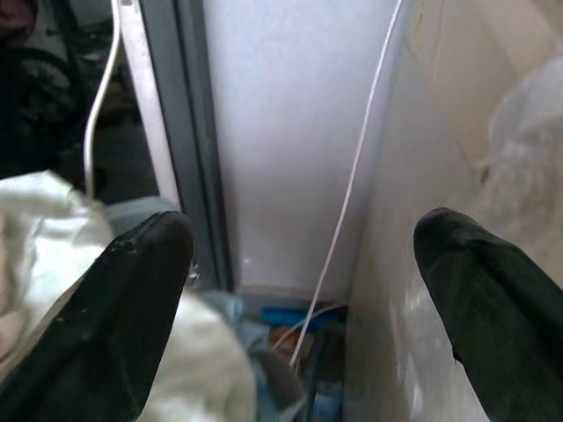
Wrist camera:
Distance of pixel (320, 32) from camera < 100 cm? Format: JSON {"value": true}
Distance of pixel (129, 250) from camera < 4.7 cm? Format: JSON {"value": false}
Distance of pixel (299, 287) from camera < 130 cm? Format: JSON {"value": true}
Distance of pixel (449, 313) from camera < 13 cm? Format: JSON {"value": true}
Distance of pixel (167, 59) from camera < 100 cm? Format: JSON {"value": true}
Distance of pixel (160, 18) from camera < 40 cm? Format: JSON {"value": false}
